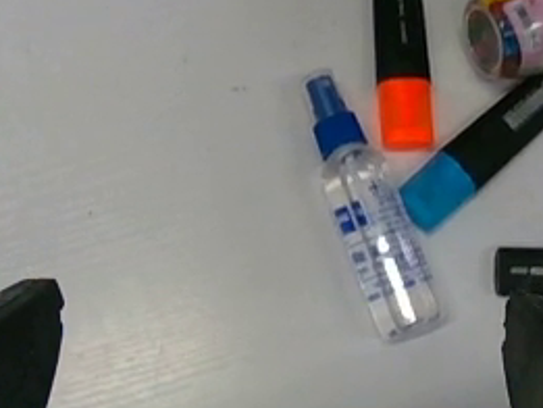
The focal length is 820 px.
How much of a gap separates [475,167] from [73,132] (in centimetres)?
19.4

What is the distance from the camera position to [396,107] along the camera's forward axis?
0.396m

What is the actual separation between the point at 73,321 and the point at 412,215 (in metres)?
0.166

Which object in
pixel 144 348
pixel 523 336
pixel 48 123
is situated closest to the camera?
pixel 523 336

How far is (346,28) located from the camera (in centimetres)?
41.9

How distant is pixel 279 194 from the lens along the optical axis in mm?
396

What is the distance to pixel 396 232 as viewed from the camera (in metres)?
0.369

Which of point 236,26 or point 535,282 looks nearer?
point 535,282

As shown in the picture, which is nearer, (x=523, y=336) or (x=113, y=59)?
(x=523, y=336)

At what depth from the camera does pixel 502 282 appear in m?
0.384

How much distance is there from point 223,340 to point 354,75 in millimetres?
147

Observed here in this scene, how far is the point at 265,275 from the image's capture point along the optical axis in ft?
1.269

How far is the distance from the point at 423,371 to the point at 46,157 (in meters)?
0.205

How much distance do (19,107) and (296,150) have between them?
0.445ft

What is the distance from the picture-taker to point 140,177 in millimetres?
395

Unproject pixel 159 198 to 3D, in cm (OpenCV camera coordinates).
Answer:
(-5.3, -0.2, 39.3)

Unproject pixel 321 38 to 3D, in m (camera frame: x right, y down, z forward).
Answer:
(0.026, -0.084, 0.417)

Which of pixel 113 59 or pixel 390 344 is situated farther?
pixel 113 59

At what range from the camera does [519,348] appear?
0.133m

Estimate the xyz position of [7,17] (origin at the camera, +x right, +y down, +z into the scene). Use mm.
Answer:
(-131, -92, 412)

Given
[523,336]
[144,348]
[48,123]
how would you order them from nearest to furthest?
[523,336]
[144,348]
[48,123]

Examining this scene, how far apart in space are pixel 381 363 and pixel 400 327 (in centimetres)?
2.7

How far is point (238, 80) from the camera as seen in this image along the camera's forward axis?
0.410 meters
